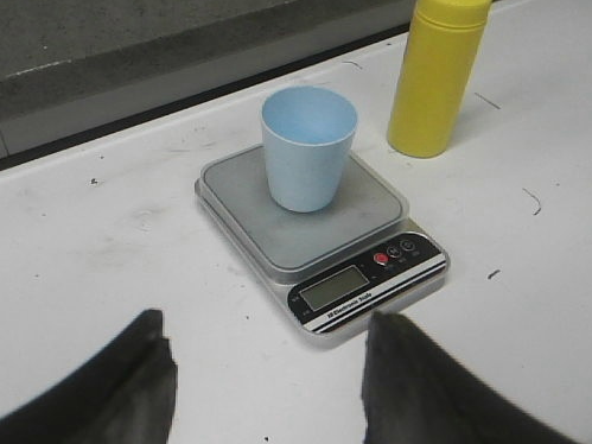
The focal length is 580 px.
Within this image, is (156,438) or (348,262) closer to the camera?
(156,438)

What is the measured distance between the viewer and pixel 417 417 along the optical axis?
0.09 metres

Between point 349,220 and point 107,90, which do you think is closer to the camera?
point 349,220

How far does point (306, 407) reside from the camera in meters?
0.40

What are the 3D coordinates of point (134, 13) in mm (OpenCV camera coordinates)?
(-156, -201, 557)

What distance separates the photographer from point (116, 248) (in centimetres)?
49.6

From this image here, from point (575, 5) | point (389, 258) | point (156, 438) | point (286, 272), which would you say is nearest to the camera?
point (156, 438)

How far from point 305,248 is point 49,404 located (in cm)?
38.0

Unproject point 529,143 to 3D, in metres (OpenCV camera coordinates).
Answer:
(0.248, -0.084, 0.630)

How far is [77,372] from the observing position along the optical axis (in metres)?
0.09

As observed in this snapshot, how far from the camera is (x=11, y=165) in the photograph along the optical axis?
570mm

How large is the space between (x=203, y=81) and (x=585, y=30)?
535mm

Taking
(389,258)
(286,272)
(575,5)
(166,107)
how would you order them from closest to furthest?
(286,272) → (389,258) → (166,107) → (575,5)

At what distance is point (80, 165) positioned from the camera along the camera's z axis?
567 mm

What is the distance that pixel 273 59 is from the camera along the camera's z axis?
67.8 centimetres

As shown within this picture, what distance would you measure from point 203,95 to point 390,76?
228 millimetres

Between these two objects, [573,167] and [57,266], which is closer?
[57,266]

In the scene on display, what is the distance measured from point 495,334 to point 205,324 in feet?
0.73

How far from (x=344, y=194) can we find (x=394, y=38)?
1.172 feet

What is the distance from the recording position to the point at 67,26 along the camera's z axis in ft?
1.73

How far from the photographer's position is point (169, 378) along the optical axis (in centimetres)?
11.4

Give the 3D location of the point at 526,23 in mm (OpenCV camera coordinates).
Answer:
(317, -274, 817)

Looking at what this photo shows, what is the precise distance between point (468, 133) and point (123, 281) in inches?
15.44
